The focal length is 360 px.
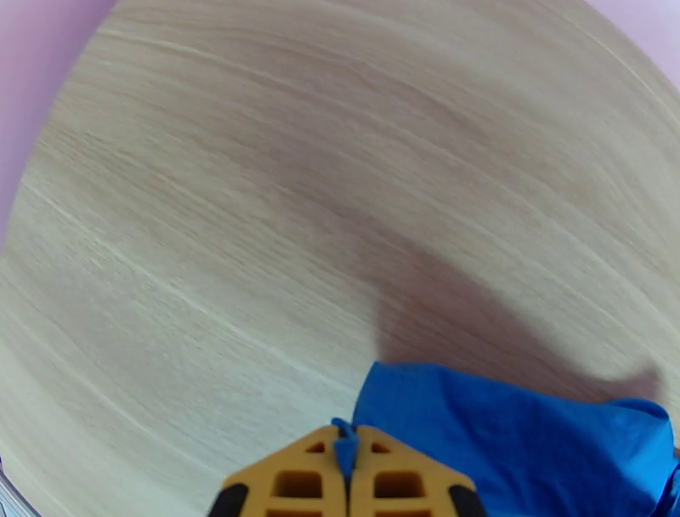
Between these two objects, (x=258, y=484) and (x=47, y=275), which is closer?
(x=258, y=484)

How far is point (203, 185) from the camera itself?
17.5 cm

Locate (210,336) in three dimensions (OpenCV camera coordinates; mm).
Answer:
(-71, 37, 177)

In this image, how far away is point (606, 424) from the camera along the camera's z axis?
0.17m

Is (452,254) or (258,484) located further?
(452,254)

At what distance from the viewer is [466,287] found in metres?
0.17

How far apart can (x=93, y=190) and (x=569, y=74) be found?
316mm

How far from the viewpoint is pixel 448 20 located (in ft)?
0.56

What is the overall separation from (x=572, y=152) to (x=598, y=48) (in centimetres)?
10.8

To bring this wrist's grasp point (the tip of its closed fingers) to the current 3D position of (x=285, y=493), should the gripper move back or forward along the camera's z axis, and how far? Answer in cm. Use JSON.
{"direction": "back", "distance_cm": 2.2}

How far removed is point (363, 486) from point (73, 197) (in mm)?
232

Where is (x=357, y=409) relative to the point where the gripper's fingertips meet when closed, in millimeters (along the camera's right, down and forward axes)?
(4, 26, 86)

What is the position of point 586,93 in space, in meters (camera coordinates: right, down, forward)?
(0.159, -0.113, 0.170)

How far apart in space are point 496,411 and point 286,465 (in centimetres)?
15.0

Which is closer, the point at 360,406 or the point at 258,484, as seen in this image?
the point at 258,484

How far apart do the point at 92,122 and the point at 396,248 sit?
0.698ft

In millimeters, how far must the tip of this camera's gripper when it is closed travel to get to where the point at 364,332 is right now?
87

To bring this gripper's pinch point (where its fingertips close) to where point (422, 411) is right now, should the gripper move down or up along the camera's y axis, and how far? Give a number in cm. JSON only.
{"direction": "down", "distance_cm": 3.0}

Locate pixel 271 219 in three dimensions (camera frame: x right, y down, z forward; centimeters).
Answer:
(-3.6, -2.3, 17.5)

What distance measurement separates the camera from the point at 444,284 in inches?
6.87

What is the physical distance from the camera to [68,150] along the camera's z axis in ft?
0.58

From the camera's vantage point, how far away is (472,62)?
17.1 centimetres

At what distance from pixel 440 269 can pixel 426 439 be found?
3.69 inches

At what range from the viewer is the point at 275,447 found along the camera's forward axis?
0.584 feet

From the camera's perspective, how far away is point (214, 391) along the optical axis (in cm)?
17.8
